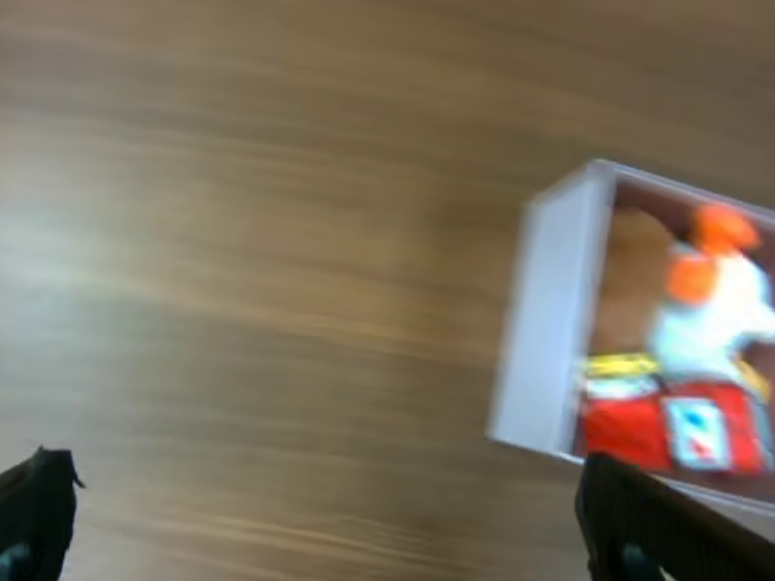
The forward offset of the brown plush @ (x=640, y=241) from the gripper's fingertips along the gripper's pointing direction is 25.2 centimeters.
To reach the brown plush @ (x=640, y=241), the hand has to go right.
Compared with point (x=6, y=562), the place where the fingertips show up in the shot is higher.
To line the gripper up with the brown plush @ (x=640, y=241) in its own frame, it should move 20.4 centimeters right and 4.8 centimeters down.
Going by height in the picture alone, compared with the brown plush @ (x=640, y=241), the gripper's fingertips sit lower.
